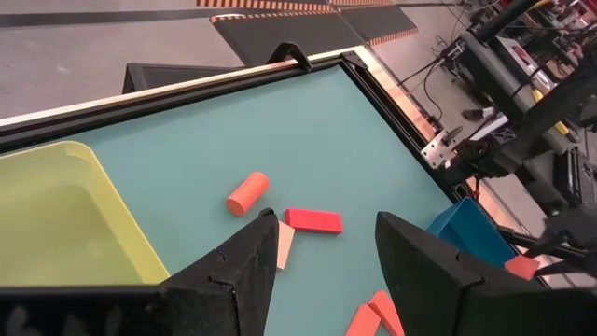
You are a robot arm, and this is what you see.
What's the horizontal offset of the salmon cylinder from the tool tip in this view? Measure in centimetres. Round it.
Answer:
left: 8cm
Along the gripper's pointing direction, would the red bar lie beyond a 40cm advance? Yes or no?
Answer:
no
